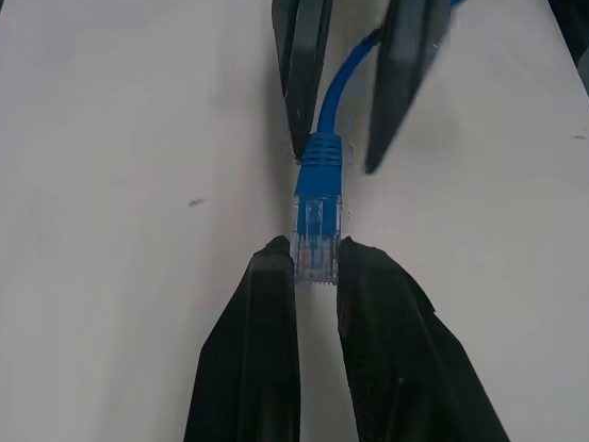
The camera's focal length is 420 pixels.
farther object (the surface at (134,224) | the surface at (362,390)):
surface at (134,224)
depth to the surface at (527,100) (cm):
18.5
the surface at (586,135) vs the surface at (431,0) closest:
surface at (431,0)
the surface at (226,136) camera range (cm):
18.4
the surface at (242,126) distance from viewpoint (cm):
18.7
